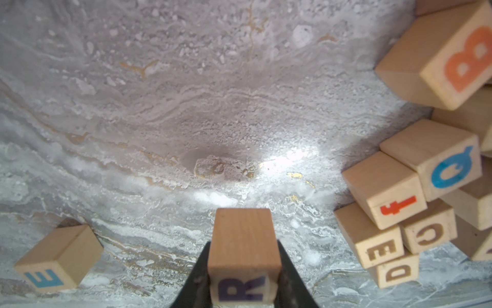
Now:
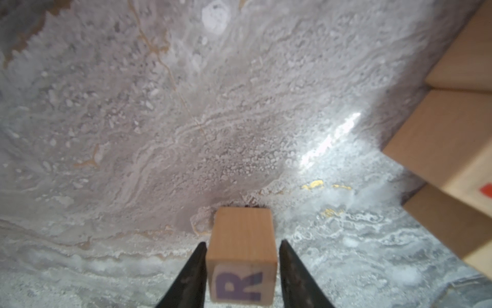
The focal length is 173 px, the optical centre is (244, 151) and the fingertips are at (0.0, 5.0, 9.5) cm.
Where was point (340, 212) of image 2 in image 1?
[299, 201]
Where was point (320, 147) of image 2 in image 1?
[312, 153]
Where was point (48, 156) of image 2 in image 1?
[98, 41]
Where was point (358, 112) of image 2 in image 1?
[342, 143]
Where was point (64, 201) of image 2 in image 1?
[84, 88]
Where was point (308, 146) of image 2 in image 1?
[306, 148]
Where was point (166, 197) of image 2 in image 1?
[189, 134]
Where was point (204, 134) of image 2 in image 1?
[248, 103]
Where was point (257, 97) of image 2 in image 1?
[295, 100]
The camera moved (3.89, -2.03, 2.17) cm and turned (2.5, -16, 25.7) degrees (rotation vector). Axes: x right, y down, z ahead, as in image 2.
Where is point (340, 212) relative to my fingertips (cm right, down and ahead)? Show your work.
In image 1: (299, 201)
Lens distortion: small
With the camera's turn undone = (299, 201) rotated by (-2.5, 16, -25.7) degrees = (381, 172)
Disparity in x = 381 − 340 = 41 px
Pixels from centre = 381 − 244 = 137 px
Depth = (focal length × move right − pixels from centre × move ahead) / disparity = (173 × 3.89 − 137 × 2.17) / 41 = (672.97 − 297.29) / 41 = 375.68 / 41 = 9.2 cm
Right of the camera ≈ 5.1 cm
Down from the camera ≈ 3.0 cm
Offset = (right, down, depth) − fingertips = (5.1, 3.0, 9.2) − (0.0, 5.0, 9.5) = (5.1, -2.0, -0.3) cm
If I closed now, would that point be between the fingertips? no
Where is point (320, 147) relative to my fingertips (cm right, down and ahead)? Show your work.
In image 1: (312, 153)
Lens distortion: small
With the camera's turn undone = (312, 153) rotated by (-2.5, 16, -25.7) degrees = (369, 115)
Disparity in x = 369 − 320 = 49 px
Pixels from centre = 369 − 244 = 125 px
Depth = (focal length × move right − pixels from centre × move ahead) / disparity = (173 × 3.89 − 125 × 2.17) / 49 = (672.97 − 271.25) / 49 = 401.72 / 49 = 8.2 cm
Right of the camera = (x − centre x) × depth / focal length = (320 − 244) × 8.2 / 173 = 3.6 cm
Down from the camera = (y − centre y) × depth / focal length = (147 − 151) × 8.2 / 173 = -0.2 cm
Offset = (right, down, depth) − fingertips = (3.6, -0.2, 8.2) − (0.0, 5.0, 9.5) = (3.6, -5.2, -1.3) cm
If I closed now, would that point be between the fingertips? no
